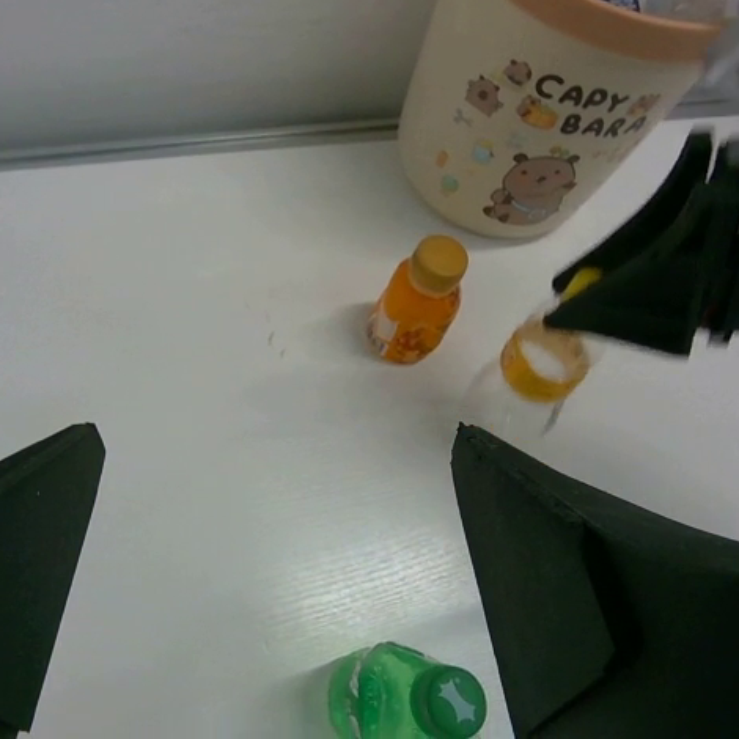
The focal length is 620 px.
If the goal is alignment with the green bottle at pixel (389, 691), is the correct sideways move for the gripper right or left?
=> right
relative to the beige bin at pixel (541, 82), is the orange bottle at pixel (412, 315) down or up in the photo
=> down
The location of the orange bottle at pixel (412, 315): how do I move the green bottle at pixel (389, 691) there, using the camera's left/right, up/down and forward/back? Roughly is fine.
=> 2 inches to the right, then 8 inches up, then 7 inches forward
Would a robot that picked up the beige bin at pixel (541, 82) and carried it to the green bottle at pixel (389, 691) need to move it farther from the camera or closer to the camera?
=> closer
